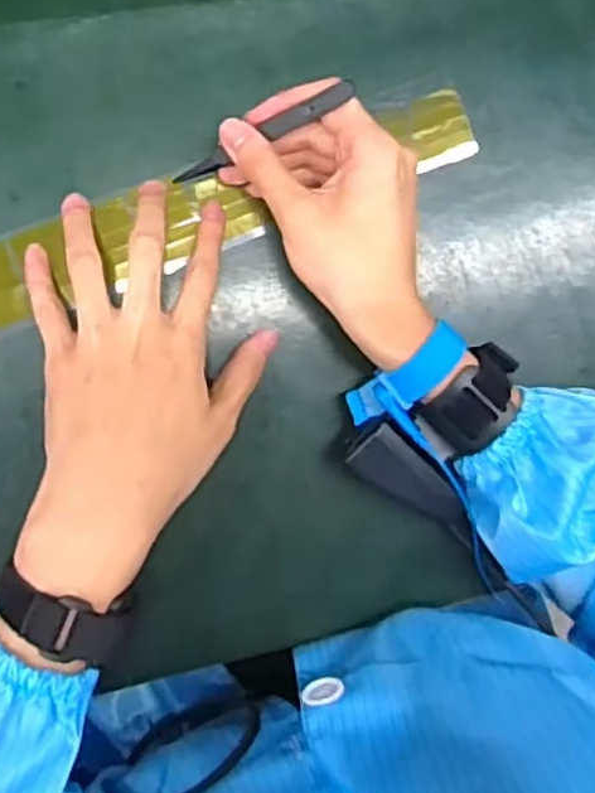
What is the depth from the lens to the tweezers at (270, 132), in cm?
41.5
